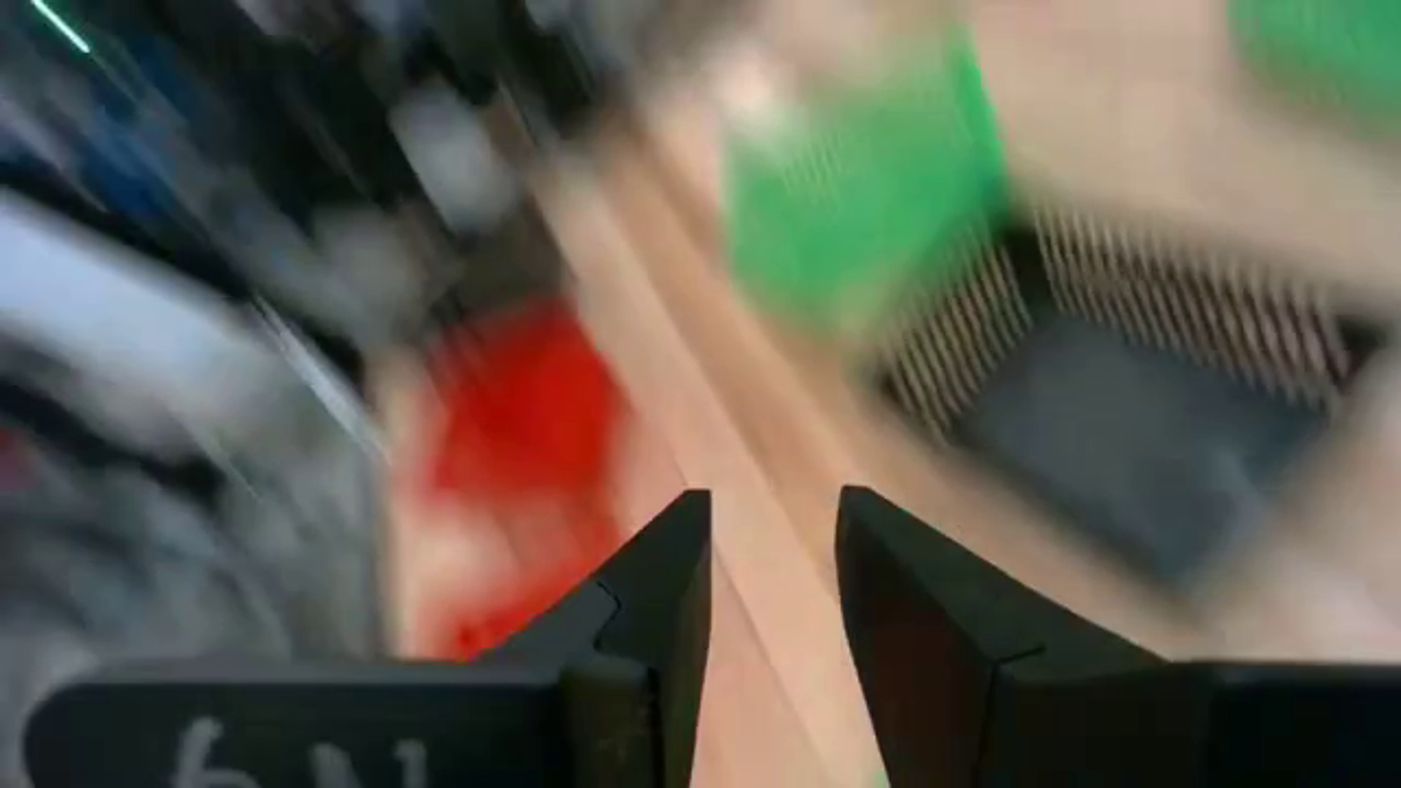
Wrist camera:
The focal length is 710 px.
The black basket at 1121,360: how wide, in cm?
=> Roughly 15.5 centimetres
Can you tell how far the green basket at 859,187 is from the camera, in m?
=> Roughly 0.373 metres
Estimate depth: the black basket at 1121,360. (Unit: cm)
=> Roughly 28.9 centimetres
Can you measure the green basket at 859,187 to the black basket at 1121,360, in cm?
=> Roughly 15.6 centimetres
